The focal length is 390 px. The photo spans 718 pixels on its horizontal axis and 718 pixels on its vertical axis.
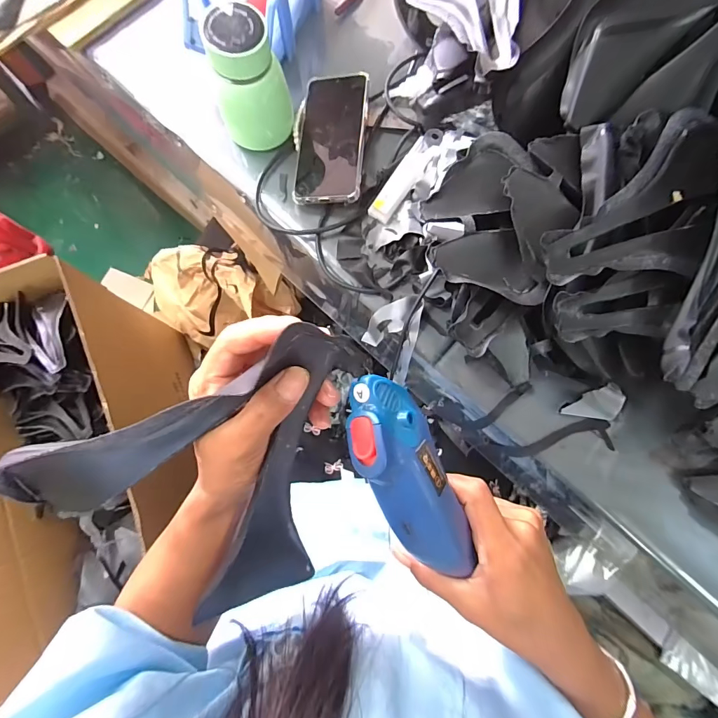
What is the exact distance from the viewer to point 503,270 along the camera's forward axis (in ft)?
1.20

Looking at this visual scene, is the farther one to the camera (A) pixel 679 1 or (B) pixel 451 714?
(A) pixel 679 1

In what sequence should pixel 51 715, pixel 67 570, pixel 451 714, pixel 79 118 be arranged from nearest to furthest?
pixel 51 715 < pixel 451 714 < pixel 67 570 < pixel 79 118

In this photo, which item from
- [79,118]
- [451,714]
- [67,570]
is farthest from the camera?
[79,118]

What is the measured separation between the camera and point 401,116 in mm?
476

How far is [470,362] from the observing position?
425mm

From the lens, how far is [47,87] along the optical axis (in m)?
1.39

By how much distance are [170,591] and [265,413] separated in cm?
17.4

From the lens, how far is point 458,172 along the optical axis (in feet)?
1.21

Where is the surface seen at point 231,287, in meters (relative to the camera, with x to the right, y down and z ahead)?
(-0.307, -0.173, 0.945)

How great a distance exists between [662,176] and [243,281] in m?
0.80

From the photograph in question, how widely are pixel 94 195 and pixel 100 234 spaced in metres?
0.15

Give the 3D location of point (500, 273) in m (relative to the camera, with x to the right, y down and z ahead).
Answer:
(0.132, -0.079, 0.365)

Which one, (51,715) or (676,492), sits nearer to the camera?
(51,715)

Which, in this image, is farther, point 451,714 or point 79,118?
point 79,118

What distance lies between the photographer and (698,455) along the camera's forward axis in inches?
14.59

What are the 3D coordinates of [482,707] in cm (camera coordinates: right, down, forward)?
(7.9, 22.2, 24.9)

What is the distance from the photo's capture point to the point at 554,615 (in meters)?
0.23

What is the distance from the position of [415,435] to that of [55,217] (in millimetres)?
1772

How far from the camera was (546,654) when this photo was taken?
0.754ft

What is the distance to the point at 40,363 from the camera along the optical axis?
2.284 feet

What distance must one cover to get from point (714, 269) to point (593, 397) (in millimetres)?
153

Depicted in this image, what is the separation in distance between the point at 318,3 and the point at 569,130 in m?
0.39
